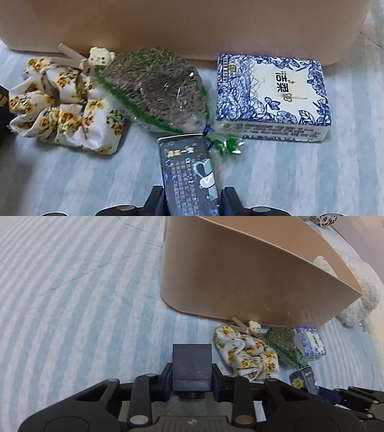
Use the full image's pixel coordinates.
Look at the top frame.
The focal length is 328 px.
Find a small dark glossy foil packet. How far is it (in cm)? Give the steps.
Pixel: (192, 193)
Edges: (165, 194), (215, 186)
Span in pixels = sqrt((215 - 165)^2 + (194 - 186)^2) = 51 px
True span: about 2.0 cm
Depth = focal length * true span / span in pixels = 328 * 2.0 / 51 = 12.9 cm
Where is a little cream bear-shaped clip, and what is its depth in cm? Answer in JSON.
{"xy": [101, 56], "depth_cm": 19.8}
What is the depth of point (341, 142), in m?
0.178
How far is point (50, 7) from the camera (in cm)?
17.8
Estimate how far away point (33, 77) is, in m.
0.178
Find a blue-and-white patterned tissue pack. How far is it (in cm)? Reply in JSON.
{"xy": [273, 97], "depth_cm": 17.1}
